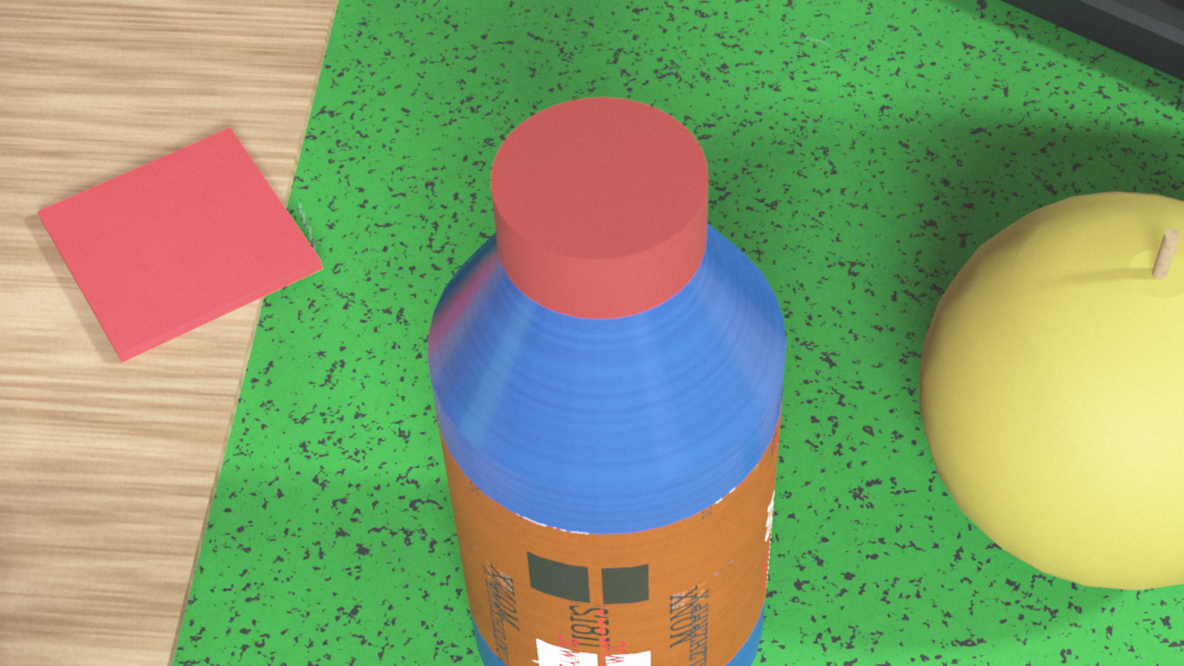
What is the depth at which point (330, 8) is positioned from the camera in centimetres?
45.5

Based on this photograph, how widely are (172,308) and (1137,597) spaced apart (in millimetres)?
204

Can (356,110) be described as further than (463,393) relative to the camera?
Yes

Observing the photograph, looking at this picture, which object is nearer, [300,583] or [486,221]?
[300,583]

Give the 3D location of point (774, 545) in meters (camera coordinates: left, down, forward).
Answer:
(-0.035, 0.041, 0.364)

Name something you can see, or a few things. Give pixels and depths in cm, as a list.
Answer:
- bottle [609, 403]: 26.7 cm

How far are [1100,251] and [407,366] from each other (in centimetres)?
14.6

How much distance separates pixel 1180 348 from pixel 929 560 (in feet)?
0.241

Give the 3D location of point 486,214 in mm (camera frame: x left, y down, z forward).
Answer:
(23, -26, 417)

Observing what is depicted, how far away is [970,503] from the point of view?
33.4 cm

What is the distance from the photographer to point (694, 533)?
28.8 cm

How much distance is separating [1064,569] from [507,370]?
118 millimetres

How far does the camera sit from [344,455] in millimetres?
379

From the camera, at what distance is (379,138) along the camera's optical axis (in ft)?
1.419

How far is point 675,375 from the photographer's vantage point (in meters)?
0.268

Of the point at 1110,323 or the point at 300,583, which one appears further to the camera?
the point at 300,583

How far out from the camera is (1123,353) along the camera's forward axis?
309 millimetres

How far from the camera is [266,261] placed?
0.404m
